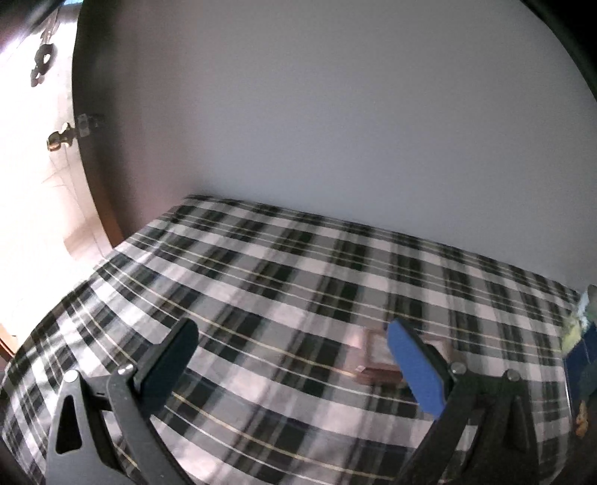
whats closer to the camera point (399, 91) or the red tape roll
I don't see a red tape roll.

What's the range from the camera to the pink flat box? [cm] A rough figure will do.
14 centimeters

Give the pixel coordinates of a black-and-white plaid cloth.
(279, 283)

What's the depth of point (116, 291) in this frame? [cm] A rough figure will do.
20 centimeters

